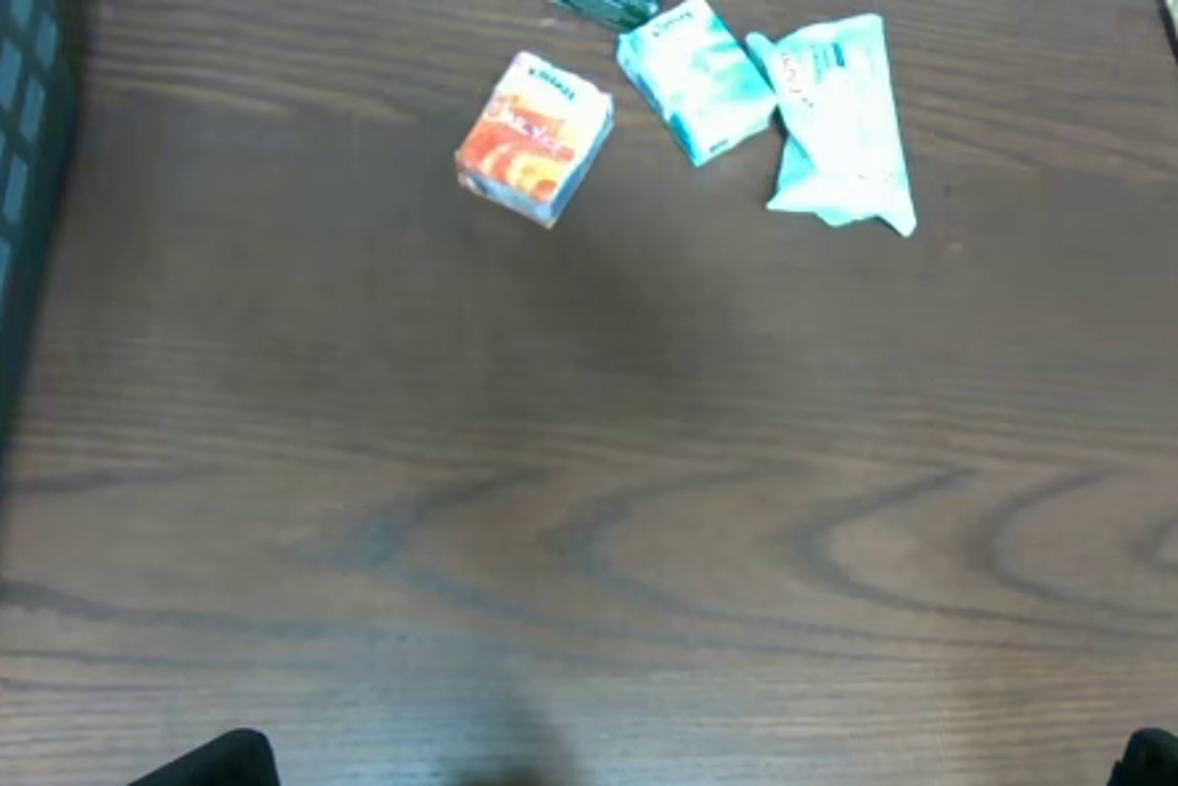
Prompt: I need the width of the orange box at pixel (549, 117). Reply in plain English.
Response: Probably around 5.5 cm.

